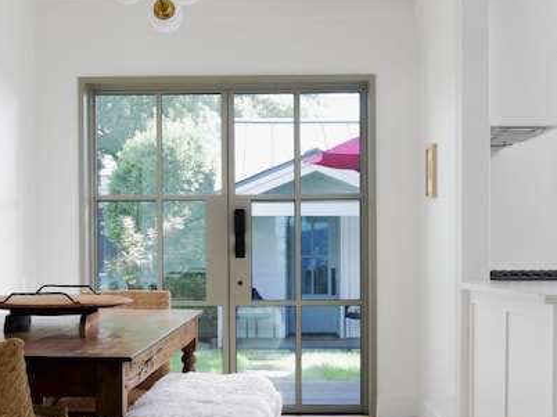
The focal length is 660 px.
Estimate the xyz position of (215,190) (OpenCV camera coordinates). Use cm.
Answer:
(-41, -12, 427)

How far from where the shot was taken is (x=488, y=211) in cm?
313

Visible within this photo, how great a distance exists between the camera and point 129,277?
4232mm

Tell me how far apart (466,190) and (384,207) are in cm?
102

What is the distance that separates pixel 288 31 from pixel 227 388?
97.9 inches

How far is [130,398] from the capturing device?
9.48 feet

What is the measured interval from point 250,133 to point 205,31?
697mm

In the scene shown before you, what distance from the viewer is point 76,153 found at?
418cm

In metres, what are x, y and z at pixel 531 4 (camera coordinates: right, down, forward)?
(1.20, -0.97, 3.17)

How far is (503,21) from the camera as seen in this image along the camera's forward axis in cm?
315

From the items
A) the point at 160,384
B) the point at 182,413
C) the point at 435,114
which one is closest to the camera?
the point at 182,413

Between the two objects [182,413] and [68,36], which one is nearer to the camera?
[182,413]

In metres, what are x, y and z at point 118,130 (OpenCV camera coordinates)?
(-1.05, -0.50, 4.31)

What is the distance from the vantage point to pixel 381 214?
162 inches

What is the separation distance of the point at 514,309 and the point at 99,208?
2.77 metres

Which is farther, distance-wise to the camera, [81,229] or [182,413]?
[81,229]

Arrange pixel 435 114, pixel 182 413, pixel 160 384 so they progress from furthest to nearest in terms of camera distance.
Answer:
1. pixel 435 114
2. pixel 160 384
3. pixel 182 413

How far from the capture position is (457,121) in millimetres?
3197

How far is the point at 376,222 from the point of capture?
4.12 metres

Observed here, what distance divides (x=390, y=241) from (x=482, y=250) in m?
1.03

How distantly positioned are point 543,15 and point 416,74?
1.09m

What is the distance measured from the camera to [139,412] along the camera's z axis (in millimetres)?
2210
